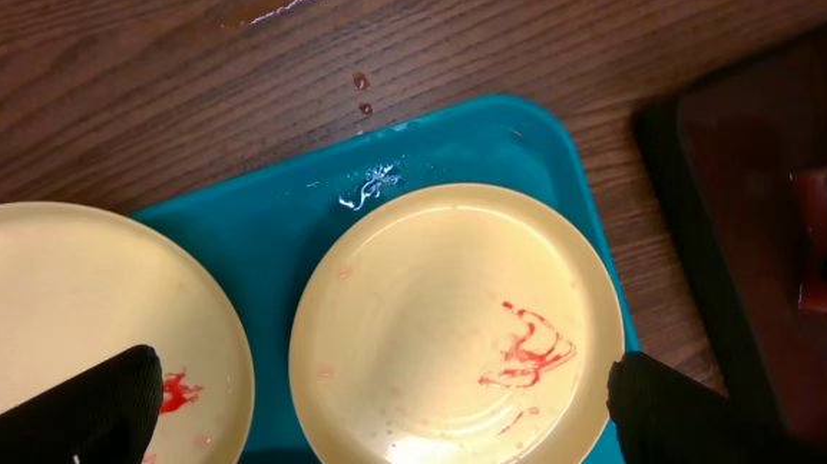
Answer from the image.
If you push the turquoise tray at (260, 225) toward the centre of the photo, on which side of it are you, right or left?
left

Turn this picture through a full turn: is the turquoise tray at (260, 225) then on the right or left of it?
left

